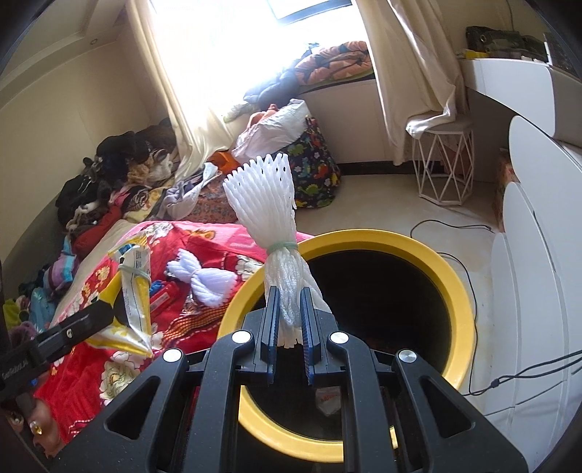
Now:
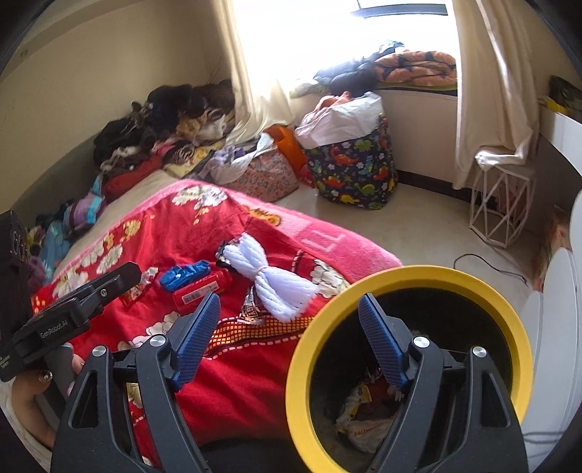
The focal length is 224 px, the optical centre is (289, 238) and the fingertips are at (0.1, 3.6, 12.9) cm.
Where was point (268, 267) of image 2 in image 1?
[200, 269]
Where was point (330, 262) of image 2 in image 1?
[251, 255]
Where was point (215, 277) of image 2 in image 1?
[165, 289]
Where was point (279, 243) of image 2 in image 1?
[211, 250]
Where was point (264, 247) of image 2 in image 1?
[198, 256]
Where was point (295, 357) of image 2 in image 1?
[219, 332]
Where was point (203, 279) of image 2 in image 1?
[157, 293]
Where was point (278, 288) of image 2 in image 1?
[207, 283]
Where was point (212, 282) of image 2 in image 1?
[163, 294]
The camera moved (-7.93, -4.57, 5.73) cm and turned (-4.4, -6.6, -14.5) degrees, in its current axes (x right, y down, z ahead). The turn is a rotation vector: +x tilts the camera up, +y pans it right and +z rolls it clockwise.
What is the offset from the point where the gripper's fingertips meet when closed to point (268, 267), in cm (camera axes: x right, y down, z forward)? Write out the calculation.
In image 1: (200, 269)
Lens distortion: too large to triangulate
Depth by eye ≈ 28.5 cm
Right of the camera = (x - centre x) × depth / focal length = (268 - 289) × 28.5 / 224 = -2.7 cm
Down from the camera = (y - centre y) × depth / focal length = (267 - 238) × 28.5 / 224 = 3.7 cm
Offset = (right, down, depth) - fingertips = (-2.7, 3.7, 28.5) - (0.1, 3.6, 12.9) = (-2.8, 0.1, 15.6) cm
Is that point where the fingertips would close? no
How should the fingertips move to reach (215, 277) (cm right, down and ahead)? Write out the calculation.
In image 1: (165, 289)
Lens distortion: significant, but it mostly cancels in the depth
Corrected for the turn = (165, 289) rotated by (4.4, 6.6, 14.5) degrees = (192, 242)
Shift in y = 242 - 277 = -35 px
Pixels from centre = 242 - 238 = 4 px
Depth = (focal length × move down - pixels from centre × move ahead) / shift = (224 × (-4.57) - 4 × 5.73) / (-35) = (-1023.68 - 22.92) / (-35) = -1046.6 / (-35) = 29.9 cm
Right of the camera ≈ -10.4 cm
Down from the camera ≈ 5.5 cm
Offset = (right, down, depth) - fingertips = (-10.4, 5.5, 29.9) - (0.1, 3.6, 12.9) = (-10.5, 1.9, 17.0) cm
Is that point where the fingertips would close? no
